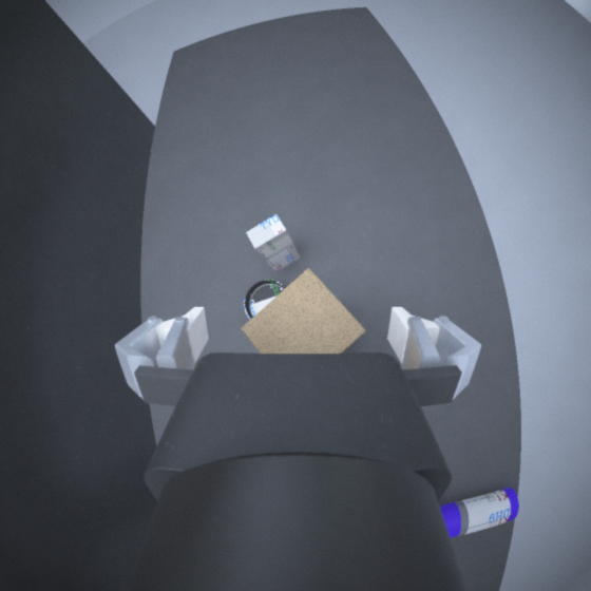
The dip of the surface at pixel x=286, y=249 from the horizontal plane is 90°.
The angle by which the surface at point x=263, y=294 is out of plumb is 89°.
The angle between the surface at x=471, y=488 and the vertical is 90°.
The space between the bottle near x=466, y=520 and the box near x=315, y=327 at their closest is 25.5 cm.
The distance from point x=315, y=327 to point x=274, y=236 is 14.4 cm.
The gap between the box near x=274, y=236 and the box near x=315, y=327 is 7.5 cm.
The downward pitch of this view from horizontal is 76°.
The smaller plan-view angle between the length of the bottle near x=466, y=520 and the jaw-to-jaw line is 4°.
